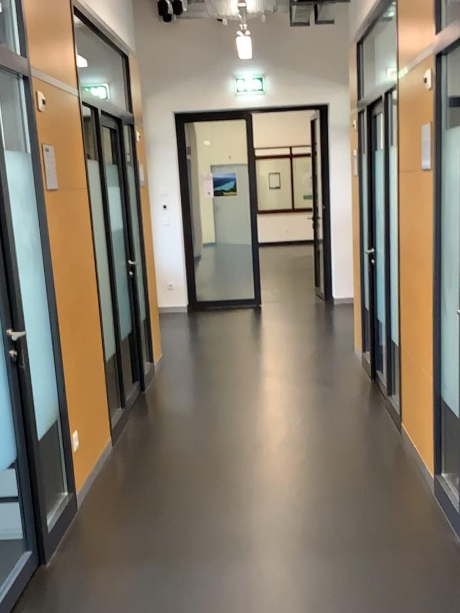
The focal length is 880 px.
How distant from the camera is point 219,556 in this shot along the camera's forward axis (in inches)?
145

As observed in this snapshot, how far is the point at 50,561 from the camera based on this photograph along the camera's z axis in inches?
148

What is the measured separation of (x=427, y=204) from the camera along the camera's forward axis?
4358 millimetres

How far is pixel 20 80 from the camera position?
403 cm

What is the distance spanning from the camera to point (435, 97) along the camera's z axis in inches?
159

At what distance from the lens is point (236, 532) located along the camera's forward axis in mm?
3947

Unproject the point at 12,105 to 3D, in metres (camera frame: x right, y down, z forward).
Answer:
(-0.95, -0.87, 3.99)

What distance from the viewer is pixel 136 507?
14.3 ft

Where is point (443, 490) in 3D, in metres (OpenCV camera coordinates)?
(1.00, 0.86, 4.05)

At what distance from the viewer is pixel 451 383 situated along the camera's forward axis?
375cm

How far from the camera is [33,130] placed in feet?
13.6
